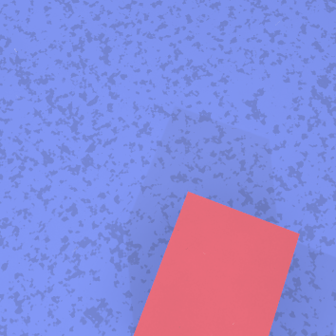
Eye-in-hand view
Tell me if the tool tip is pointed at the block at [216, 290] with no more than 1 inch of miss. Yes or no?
No
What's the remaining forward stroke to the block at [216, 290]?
67 millimetres
